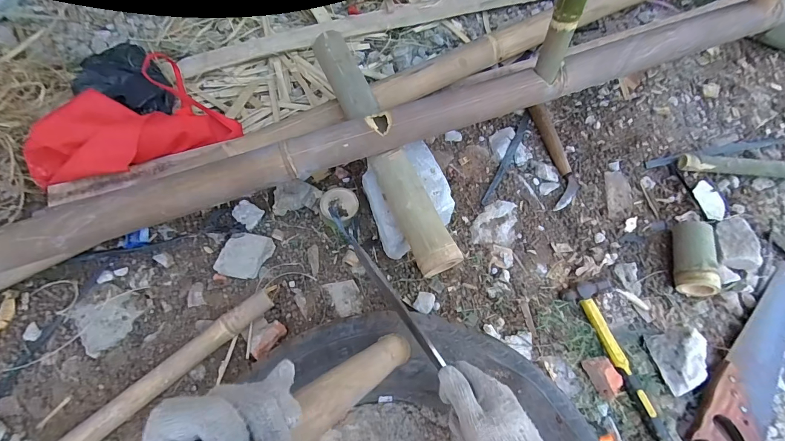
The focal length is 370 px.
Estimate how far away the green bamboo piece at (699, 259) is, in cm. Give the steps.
Edges: (690, 220), (699, 297)
Physical span ≈ 15.4 cm
Apparent span = √((699 − 690)² + (297 − 220)²) = 78 px
Distance from the camera = focal length × physical span ÷ apparent span = 370 × 15.4 ÷ 78 = 73.1 cm
